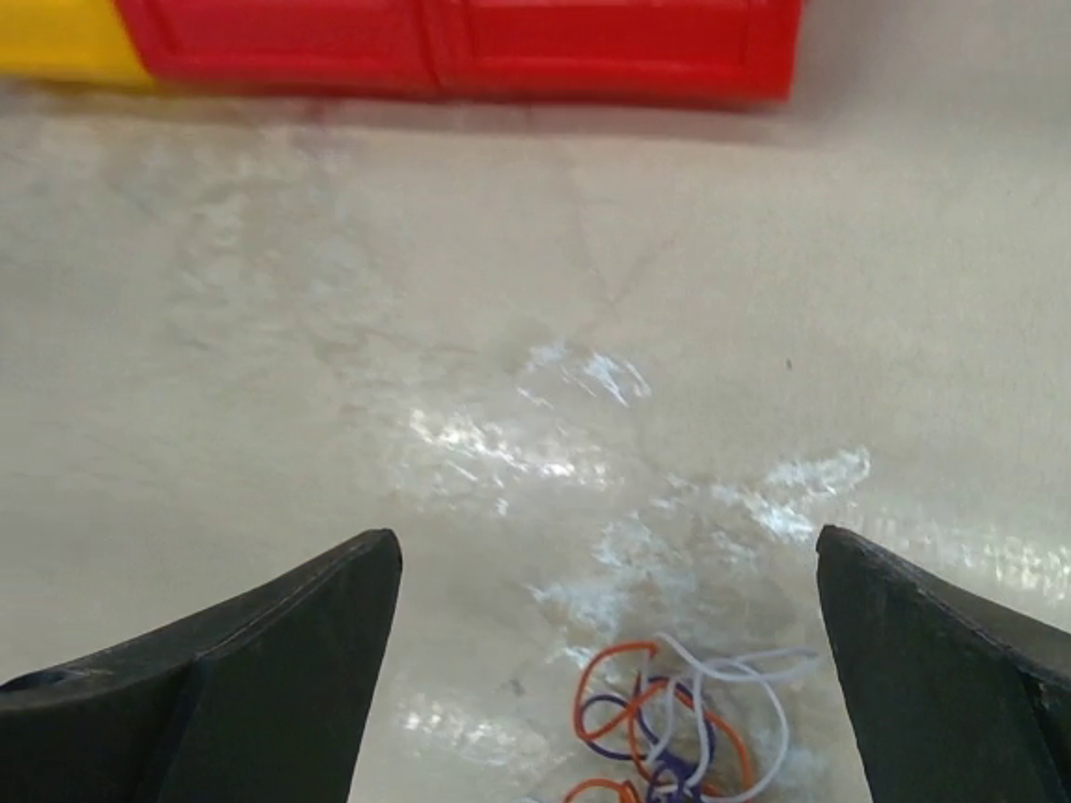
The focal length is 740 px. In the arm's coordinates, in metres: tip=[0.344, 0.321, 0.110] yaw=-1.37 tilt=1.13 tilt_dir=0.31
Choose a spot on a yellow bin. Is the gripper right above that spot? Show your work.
Yellow bin: at (51, 38)
Going straight down, the gripper lands at: (670, 579)
Error right in the picture ≈ -0.226 m
Error up in the picture ≈ 0.204 m
Picture right, in the arm's axes = (cos(yaw), sin(yaw)) = (cos(-1.37), sin(-1.37)) = (0.199, -0.980)
Picture up, in the arm's axes = (-sin(yaw), cos(yaw)) = (0.980, 0.199)
Move = error right * picture right + error up * picture up = -0.226 * (0.199, -0.980) + 0.204 * (0.980, 0.199) = (0.155, 0.262) m
New position = tip + move = (0.344, 0.321) + (0.155, 0.262) = (0.499, 0.583) m
Distance to move = sqrt(0.155^2 + 0.262^2) = 0.304 m
Lined up (within 0.02 m)? 0.304 >= 0.02, so no
